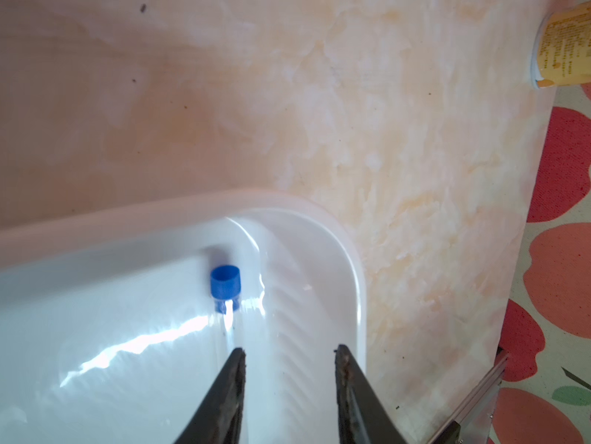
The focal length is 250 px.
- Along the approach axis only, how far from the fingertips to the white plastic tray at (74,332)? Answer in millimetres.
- 9 mm
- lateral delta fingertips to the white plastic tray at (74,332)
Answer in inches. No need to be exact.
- 3 in to the left
